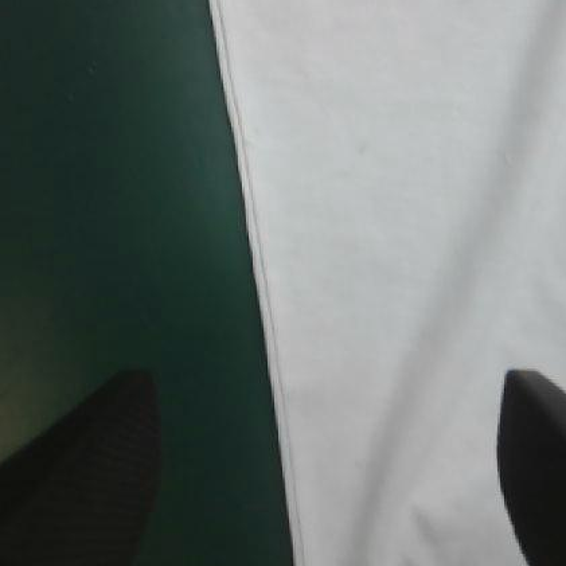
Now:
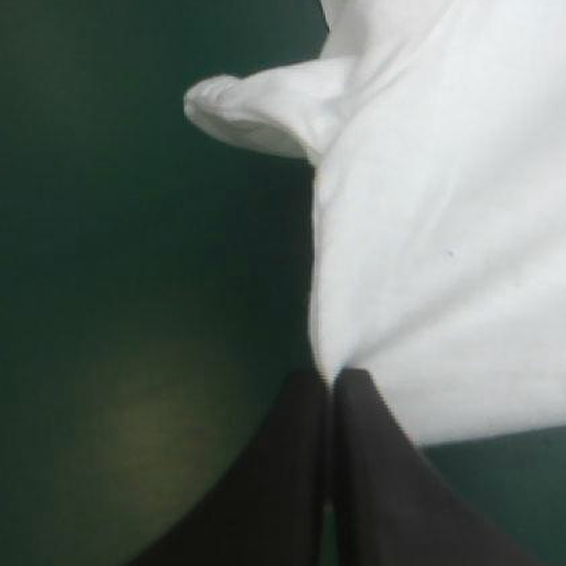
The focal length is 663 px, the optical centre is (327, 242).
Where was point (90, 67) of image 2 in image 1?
out of view
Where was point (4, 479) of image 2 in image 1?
out of view
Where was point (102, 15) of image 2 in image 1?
out of view
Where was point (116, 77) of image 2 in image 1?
out of view
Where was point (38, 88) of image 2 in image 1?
out of view
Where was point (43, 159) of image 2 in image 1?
out of view
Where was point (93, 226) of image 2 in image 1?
out of view
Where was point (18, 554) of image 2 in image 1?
out of view
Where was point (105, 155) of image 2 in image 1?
out of view
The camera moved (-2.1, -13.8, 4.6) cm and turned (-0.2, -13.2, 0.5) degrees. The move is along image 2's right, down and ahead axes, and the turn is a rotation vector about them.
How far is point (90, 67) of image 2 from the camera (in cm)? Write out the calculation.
In image 1: out of view, so can't triangulate
Depth by eye ≈ 26.4 cm
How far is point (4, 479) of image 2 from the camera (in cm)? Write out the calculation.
In image 1: out of view, so can't triangulate
Depth by eye ≈ 25.7 cm
